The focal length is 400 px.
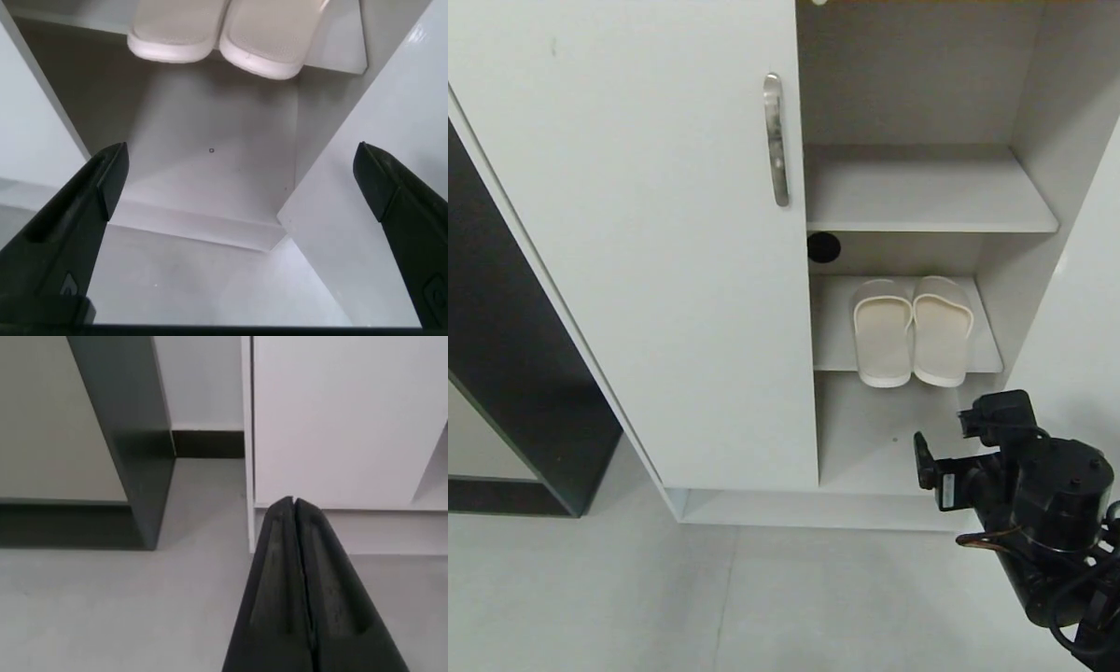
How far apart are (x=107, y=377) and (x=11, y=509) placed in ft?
1.425

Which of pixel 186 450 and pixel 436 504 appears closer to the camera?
pixel 436 504

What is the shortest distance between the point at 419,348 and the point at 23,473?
24.03 inches

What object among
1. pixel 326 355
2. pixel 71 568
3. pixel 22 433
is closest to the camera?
pixel 326 355

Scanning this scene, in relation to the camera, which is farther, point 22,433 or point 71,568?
point 71,568

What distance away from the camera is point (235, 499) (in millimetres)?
904

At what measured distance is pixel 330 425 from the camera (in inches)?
22.58

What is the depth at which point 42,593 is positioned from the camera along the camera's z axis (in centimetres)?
79.0

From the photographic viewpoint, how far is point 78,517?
2.748ft

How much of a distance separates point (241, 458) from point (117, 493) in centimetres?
37.9

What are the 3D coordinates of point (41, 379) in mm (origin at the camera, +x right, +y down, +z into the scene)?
(-235, -160, 549)

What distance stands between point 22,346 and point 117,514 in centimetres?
38.5

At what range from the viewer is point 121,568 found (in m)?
0.815

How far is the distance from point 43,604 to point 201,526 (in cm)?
33.8

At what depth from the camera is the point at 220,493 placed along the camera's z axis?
917 millimetres

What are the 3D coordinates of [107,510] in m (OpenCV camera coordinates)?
(-0.235, 0.015, 0.841)

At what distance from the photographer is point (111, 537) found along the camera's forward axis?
817mm

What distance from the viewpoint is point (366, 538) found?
797 mm

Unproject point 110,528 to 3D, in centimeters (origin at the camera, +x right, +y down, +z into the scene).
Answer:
(-22.5, 5.2, 81.9)

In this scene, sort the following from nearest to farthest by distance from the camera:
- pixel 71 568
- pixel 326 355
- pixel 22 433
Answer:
pixel 326 355, pixel 22 433, pixel 71 568

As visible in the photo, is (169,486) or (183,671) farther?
(169,486)

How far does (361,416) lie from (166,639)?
19.69 inches

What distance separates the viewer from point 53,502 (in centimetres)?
72.7
